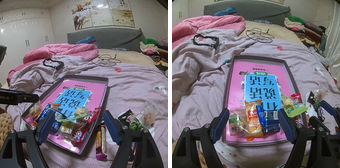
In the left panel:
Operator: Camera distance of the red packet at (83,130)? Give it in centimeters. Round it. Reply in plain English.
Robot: Roughly 15 centimeters from the viewpoint.
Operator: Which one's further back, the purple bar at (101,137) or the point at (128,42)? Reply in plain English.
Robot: My answer is the point at (128,42).
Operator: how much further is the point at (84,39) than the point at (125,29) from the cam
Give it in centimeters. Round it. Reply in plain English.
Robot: The point at (84,39) is 55 centimeters farther back.
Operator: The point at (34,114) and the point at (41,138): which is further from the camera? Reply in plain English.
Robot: Probably the point at (34,114).
